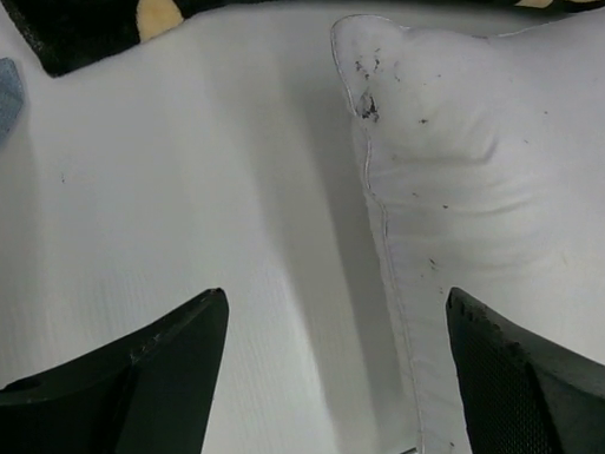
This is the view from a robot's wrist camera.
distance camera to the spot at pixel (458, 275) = 0.257 m.
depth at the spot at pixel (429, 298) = 0.277 m.
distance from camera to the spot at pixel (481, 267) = 0.250 m.
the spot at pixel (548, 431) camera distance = 0.073 m.
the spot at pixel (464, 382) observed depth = 0.126 m.
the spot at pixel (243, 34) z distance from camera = 0.388 m.
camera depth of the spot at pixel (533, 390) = 0.080 m.
